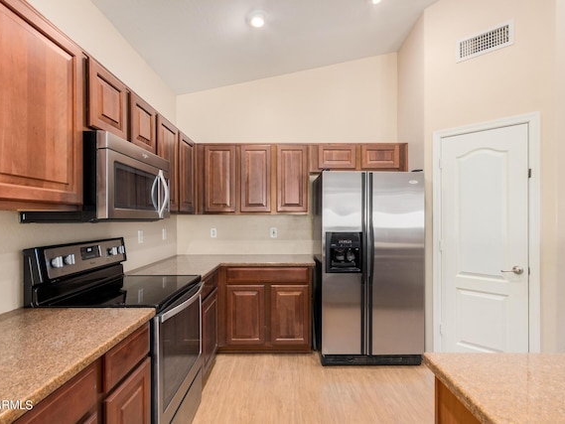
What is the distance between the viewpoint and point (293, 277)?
9.44 feet

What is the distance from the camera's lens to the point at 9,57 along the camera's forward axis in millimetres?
1009

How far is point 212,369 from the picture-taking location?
8.60 feet

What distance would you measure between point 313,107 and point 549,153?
2.23m

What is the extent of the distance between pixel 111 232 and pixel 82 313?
3.07ft

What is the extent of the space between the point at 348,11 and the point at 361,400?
3.14 meters

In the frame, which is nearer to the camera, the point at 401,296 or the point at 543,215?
the point at 543,215

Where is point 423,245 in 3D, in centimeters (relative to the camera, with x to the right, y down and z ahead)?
(128, 31, 267)

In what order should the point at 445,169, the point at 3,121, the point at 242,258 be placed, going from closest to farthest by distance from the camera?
the point at 3,121, the point at 445,169, the point at 242,258

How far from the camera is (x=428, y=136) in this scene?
2.75 metres

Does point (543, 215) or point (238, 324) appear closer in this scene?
point (543, 215)

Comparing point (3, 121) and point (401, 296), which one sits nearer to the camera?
point (3, 121)

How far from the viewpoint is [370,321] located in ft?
8.79

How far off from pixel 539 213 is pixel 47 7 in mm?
3491

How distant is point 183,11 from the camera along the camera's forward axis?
214 centimetres

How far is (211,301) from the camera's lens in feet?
8.36

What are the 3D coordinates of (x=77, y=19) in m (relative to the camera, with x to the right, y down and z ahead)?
(-1.27, -1.20, 1.82)

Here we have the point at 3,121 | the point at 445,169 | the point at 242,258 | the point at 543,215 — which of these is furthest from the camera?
the point at 242,258

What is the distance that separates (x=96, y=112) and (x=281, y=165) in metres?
1.94

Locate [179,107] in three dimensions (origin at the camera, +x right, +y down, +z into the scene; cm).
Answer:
(-123, -124, 349)

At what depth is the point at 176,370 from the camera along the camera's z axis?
1.65 m

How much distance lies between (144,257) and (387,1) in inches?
121

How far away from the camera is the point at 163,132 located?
2.33 meters
